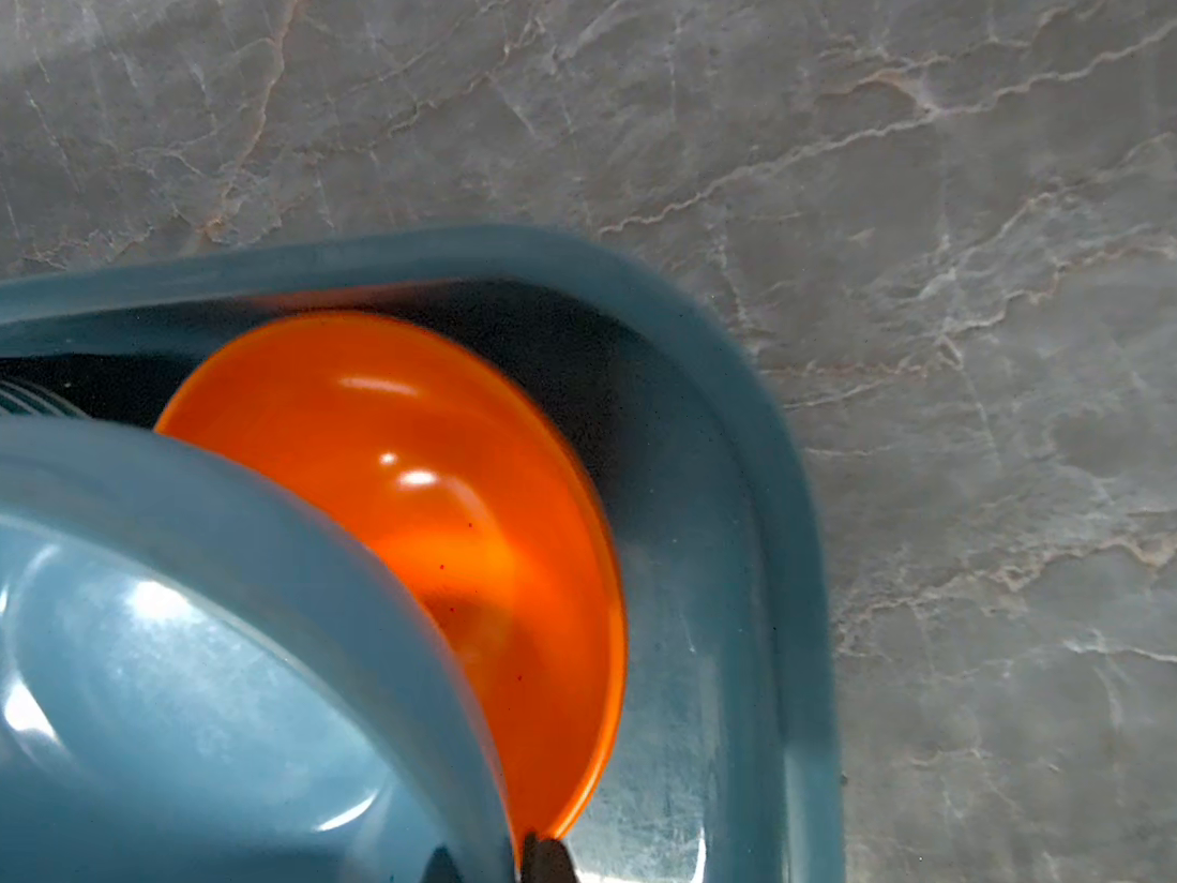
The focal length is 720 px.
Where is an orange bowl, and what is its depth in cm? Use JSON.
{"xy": [356, 406], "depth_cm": 14.9}
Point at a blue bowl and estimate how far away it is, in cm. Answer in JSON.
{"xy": [41, 736], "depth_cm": 12.6}
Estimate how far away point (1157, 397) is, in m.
0.137
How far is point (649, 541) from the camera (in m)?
0.175
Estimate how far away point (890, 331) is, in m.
0.152
